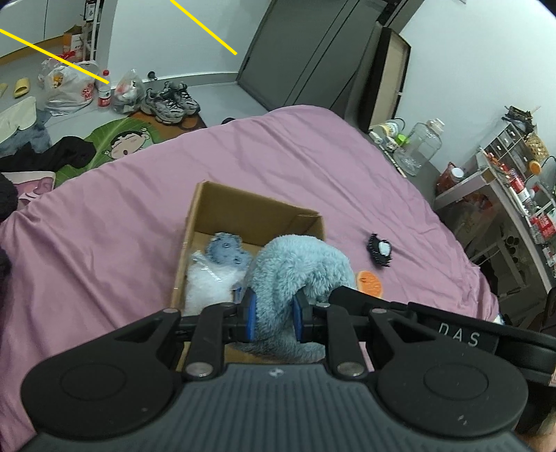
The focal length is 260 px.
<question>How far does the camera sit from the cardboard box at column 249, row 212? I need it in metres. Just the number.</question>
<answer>0.309</answer>
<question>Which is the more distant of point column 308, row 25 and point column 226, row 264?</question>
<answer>point column 308, row 25</answer>
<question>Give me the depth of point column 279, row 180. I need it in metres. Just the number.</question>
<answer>0.452</answer>
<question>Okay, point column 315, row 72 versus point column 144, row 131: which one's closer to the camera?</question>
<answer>point column 144, row 131</answer>
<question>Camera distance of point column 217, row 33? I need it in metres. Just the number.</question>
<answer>1.106</answer>
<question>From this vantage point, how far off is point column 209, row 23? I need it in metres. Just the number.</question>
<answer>1.012</answer>
